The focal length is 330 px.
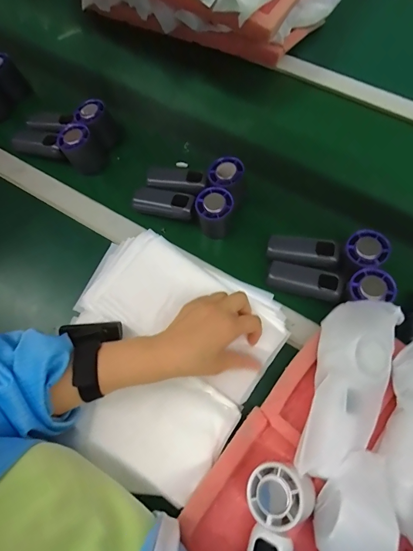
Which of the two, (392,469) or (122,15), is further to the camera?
(122,15)

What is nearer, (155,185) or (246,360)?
(246,360)

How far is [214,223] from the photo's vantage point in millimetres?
470

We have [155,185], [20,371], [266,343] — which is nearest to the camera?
[20,371]

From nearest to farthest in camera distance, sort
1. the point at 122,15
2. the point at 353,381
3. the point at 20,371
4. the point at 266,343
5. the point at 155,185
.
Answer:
1. the point at 20,371
2. the point at 353,381
3. the point at 266,343
4. the point at 155,185
5. the point at 122,15

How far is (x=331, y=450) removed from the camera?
1.074 feet

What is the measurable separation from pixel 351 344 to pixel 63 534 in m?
0.30

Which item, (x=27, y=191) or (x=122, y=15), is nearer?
(x=27, y=191)

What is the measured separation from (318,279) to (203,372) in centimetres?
19.4

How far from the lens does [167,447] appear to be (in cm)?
38.0

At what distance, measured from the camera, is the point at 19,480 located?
0.24m

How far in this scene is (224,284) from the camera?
465 millimetres

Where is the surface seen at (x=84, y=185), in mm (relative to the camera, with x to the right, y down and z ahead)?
(-205, -151, 556)

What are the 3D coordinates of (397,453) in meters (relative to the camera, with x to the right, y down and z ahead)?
(0.192, 0.179, 0.334)

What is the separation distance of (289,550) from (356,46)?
0.91m

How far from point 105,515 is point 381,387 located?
292 mm

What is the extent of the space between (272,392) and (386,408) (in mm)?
128

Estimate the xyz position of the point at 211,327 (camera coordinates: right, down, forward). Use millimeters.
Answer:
(6, 58, 371)

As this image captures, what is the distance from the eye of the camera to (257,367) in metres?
0.40

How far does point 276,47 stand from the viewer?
588 mm

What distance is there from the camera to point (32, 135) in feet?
1.83

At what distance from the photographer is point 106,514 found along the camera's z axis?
265mm

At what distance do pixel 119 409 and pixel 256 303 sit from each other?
0.697 ft
